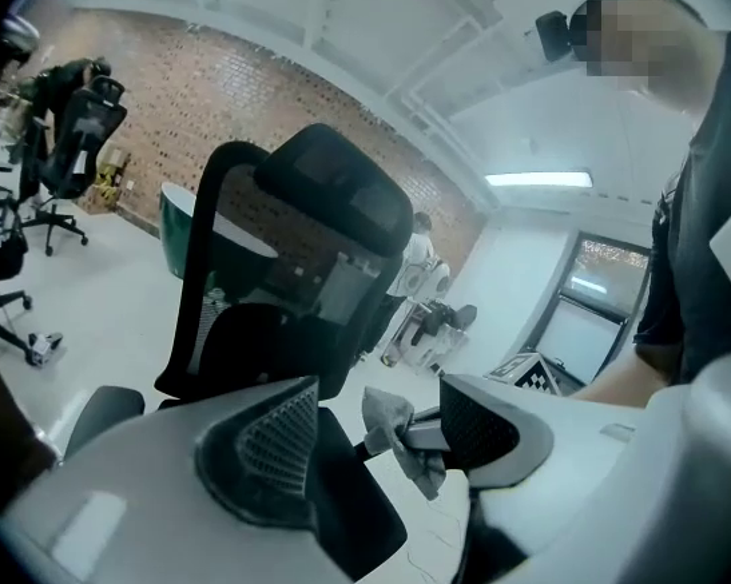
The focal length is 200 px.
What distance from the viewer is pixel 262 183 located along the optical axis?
313 millimetres

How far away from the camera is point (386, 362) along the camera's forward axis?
7.547 feet

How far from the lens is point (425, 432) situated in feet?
0.570

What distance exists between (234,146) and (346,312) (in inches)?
17.38

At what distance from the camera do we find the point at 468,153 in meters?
1.950

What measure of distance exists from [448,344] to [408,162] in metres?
2.396

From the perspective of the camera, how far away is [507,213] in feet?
8.465

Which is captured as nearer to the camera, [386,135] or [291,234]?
[291,234]

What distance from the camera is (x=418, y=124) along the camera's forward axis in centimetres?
199.1

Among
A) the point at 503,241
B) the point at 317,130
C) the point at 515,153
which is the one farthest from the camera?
the point at 503,241

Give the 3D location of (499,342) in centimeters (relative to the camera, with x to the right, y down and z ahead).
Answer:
(161.1, 63.7, 212.7)

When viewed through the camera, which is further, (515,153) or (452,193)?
(452,193)

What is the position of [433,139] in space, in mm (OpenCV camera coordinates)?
(849, -1963, 2111)

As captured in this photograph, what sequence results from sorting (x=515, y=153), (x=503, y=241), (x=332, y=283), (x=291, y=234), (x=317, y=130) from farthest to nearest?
1. (x=503, y=241)
2. (x=515, y=153)
3. (x=332, y=283)
4. (x=291, y=234)
5. (x=317, y=130)

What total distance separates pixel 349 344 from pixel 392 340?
217.8cm

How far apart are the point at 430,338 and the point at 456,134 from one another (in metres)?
2.481

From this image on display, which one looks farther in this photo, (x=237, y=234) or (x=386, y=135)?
(x=386, y=135)

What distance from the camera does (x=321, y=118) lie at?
178.8cm

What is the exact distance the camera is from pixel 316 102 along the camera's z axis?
5.570 ft

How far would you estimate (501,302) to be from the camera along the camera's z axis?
2.271 meters

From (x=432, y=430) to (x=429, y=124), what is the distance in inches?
105.75

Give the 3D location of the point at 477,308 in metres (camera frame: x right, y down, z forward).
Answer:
(1.551, 0.235, 2.553)

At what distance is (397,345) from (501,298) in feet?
5.076
